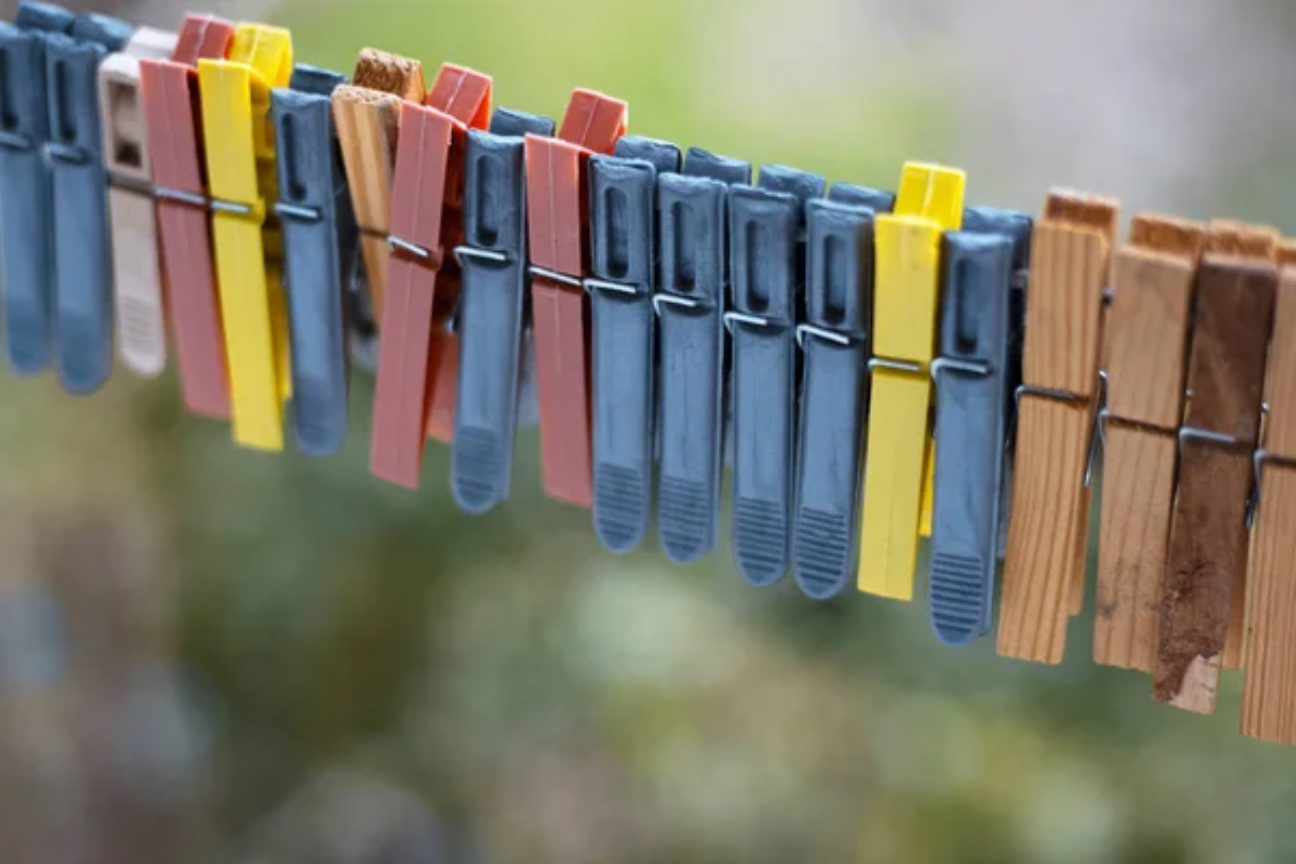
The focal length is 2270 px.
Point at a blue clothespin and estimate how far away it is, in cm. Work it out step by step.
Pixel: (973, 415)
Edges: (955, 644), (986, 208)
Size in the image = √((986 - 955)² + (644 - 208)²) = 437 px
Physical size ≈ 7.3 cm
Distance = focal length × physical size / size in the image = 2270 × 7.3 / 437 = 37.9 cm
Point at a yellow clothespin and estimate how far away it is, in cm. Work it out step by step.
Pixel: (903, 376)
Edges: (882, 592), (925, 165)
Size in the image = √((925 - 882)² + (592 - 165)²) = 429 px
Physical size ≈ 7.3 cm
Distance = focal length × physical size / size in the image = 2270 × 7.3 / 429 = 38.6 cm
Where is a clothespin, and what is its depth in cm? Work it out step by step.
Pixel: (1215, 465)
Edges: (1189, 707), (1245, 227)
Size in the image = √((1245 - 1189)² + (707 - 227)²) = 483 px
Physical size ≈ 7.9 cm
Distance = focal length × physical size / size in the image = 2270 × 7.9 / 483 = 37.1 cm
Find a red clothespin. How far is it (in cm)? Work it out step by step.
Pixel: (422, 266)
Edges: (396, 482), (448, 63)
Size in the image = √((448 - 396)² + (482 - 63)²) = 422 px
Physical size ≈ 7.8 cm
Distance = focal length × physical size / size in the image = 2270 × 7.8 / 422 = 42.0 cm
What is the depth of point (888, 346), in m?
0.381
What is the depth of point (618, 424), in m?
0.414
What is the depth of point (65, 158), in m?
0.441
